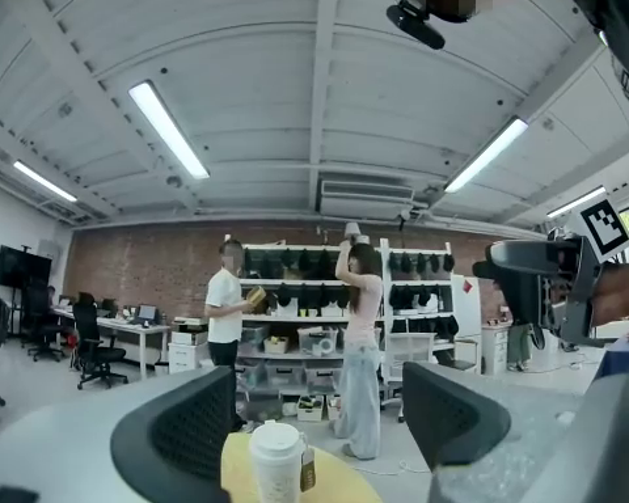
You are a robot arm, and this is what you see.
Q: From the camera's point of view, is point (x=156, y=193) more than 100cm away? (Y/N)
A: Y
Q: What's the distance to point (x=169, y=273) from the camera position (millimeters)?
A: around 2851mm
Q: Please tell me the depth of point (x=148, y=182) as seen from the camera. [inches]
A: around 98.7in
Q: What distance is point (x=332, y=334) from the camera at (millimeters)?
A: around 1963mm
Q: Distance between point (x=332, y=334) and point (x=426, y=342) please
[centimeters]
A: around 95.2cm
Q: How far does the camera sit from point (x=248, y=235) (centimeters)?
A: around 309.9cm
